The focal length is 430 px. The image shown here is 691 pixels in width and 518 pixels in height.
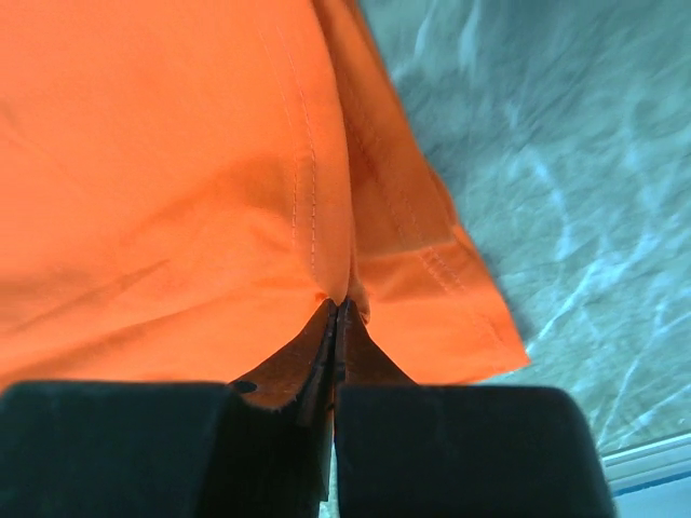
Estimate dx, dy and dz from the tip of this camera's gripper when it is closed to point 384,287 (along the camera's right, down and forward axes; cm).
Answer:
(1.9, -0.5, 4.2)

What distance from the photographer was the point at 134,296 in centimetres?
18.9

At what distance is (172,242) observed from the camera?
0.175 m

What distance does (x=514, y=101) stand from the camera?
15.2 centimetres

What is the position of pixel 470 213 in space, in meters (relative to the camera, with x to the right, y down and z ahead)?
(0.049, -0.018, 0.178)

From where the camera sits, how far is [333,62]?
13.6 cm

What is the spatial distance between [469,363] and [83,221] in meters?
0.197

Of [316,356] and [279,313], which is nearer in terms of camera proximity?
[316,356]

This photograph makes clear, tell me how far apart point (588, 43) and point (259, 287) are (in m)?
0.157

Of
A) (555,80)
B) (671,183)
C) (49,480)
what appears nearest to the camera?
(49,480)

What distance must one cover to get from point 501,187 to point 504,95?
0.122 feet

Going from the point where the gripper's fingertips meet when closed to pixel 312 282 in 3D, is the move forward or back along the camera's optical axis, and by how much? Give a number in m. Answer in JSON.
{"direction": "forward", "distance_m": 0.036}

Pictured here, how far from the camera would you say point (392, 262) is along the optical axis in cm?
18.5

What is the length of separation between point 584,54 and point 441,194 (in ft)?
0.224

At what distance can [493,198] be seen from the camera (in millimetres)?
175

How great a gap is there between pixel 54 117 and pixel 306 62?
8.8 cm

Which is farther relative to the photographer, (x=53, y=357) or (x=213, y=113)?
(x=53, y=357)

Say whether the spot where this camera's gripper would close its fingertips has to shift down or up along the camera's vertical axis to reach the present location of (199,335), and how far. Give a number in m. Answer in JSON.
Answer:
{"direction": "down", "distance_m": 0.020}

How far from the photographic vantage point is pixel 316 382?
8.0cm

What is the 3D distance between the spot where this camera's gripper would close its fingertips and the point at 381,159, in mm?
58

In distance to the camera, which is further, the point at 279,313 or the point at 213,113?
the point at 279,313

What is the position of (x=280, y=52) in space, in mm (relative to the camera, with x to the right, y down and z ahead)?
(-23, -64, 132)

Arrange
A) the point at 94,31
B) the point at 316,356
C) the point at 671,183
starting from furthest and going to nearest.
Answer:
the point at 671,183 > the point at 94,31 > the point at 316,356

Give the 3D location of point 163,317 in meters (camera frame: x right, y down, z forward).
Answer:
(-0.089, 0.029, 0.198)

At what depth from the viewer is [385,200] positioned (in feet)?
0.553

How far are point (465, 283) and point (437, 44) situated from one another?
0.344 feet

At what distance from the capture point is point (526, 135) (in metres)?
0.160
